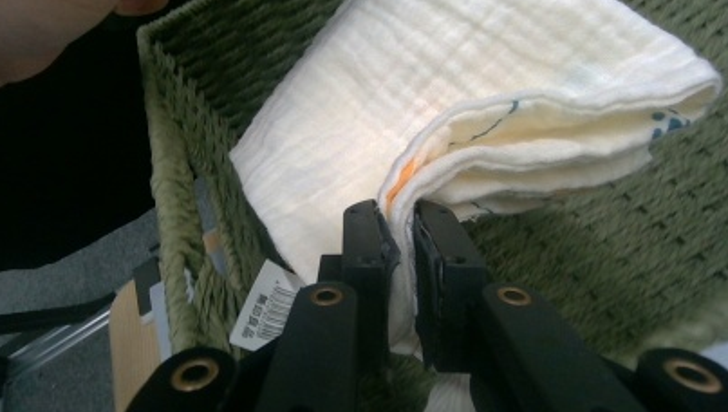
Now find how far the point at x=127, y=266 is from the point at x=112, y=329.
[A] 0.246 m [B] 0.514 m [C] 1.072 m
[C]
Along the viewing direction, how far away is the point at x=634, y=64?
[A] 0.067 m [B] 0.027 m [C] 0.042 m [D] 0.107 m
[D]
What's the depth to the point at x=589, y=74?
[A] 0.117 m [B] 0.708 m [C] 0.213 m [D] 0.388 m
[A]
